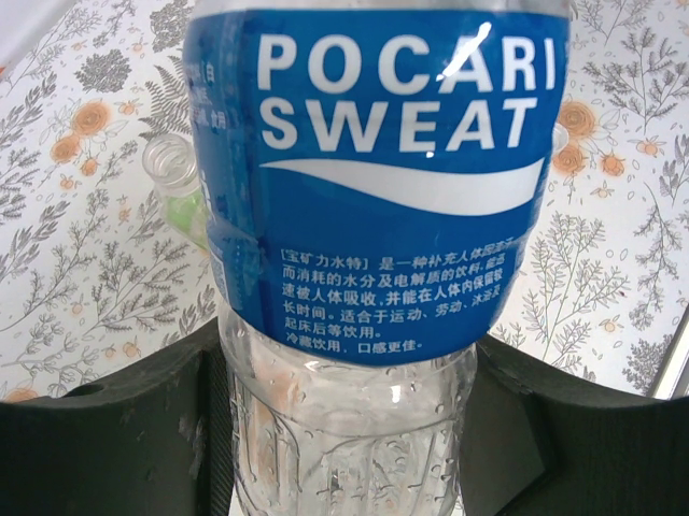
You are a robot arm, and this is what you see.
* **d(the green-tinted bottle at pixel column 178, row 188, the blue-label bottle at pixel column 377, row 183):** 0.22 m
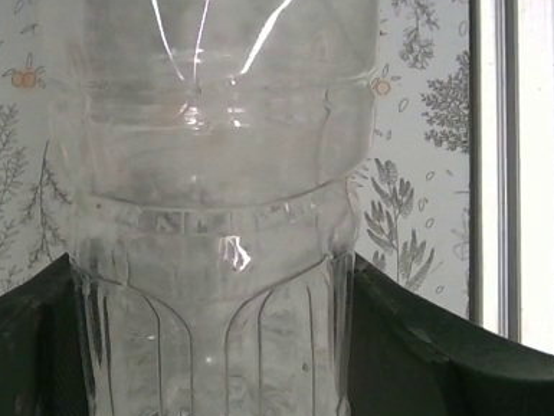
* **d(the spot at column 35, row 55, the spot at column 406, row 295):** 0.30 m
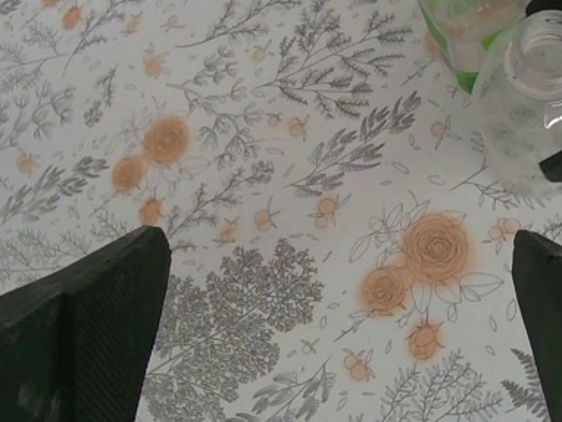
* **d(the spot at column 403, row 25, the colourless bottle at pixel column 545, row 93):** 0.19 m
